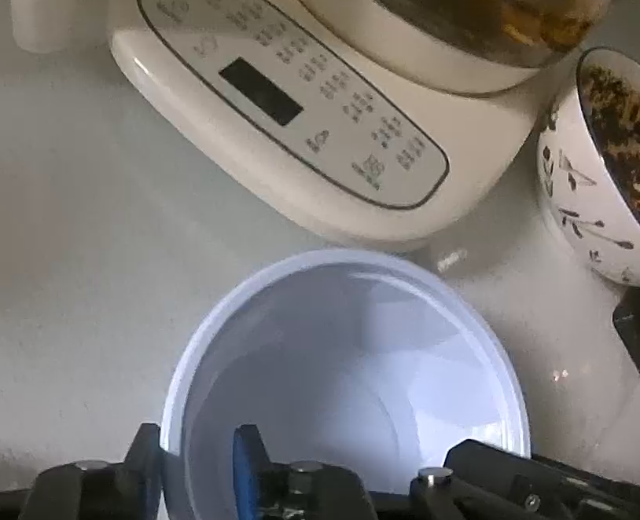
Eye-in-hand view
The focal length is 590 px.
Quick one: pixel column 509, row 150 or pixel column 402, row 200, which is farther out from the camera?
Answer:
pixel column 509, row 150
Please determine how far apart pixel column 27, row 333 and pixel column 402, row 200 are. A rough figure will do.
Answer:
5 inches
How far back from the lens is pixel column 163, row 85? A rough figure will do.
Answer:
7 inches
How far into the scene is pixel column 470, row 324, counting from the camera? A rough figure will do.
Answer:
7 inches
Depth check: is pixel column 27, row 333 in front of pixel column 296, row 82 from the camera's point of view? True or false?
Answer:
true
